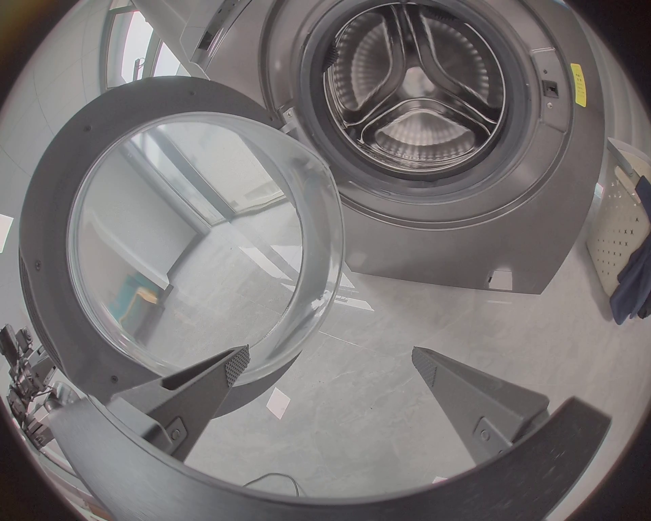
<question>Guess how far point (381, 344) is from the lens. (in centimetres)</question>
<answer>45.2 centimetres.</answer>
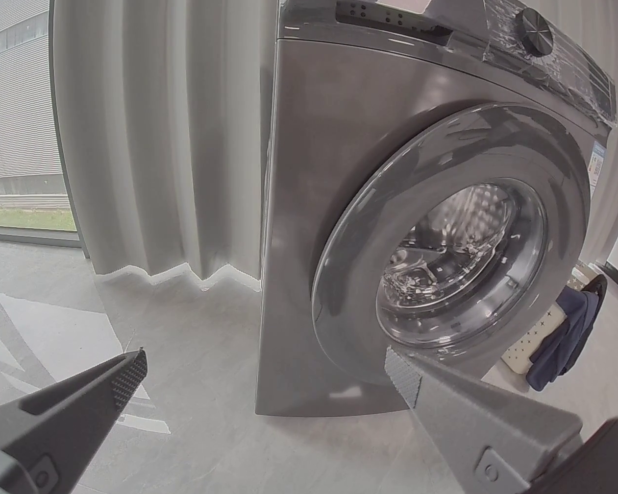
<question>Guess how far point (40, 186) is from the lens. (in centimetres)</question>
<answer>79.8 centimetres.</answer>
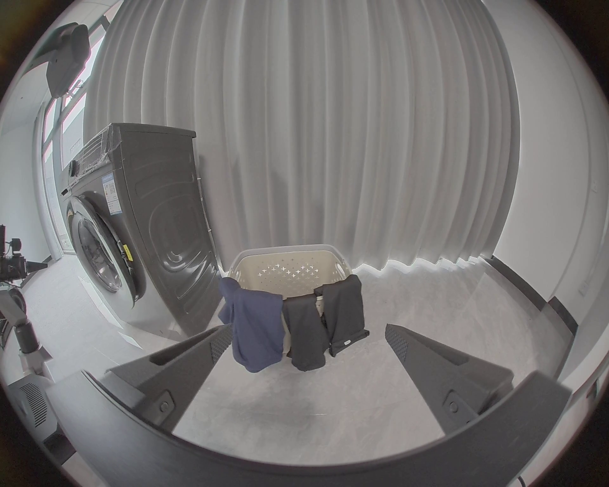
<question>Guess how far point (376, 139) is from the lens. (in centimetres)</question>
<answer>69.8 centimetres.</answer>
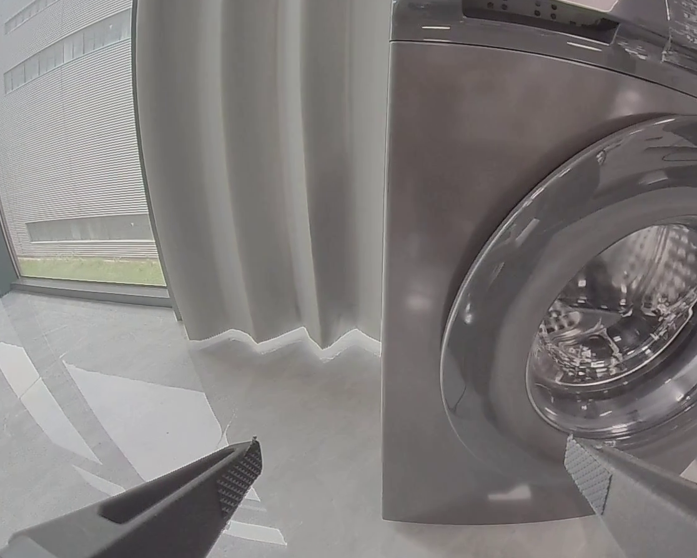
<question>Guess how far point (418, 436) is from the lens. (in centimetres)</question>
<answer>38.4 centimetres.</answer>
